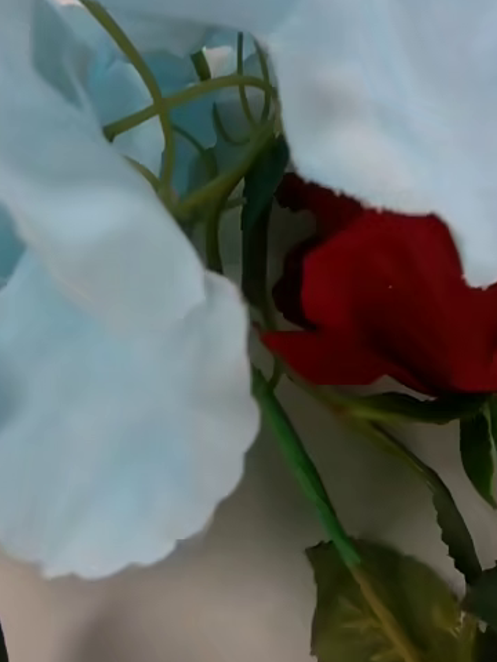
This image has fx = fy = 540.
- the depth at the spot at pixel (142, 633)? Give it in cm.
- 12.3 centimetres
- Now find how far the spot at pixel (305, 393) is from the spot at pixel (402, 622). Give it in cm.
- 5.6 centimetres
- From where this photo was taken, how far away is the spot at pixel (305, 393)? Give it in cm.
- 13.7 centimetres
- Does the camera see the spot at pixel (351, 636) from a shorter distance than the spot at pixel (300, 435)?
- Yes
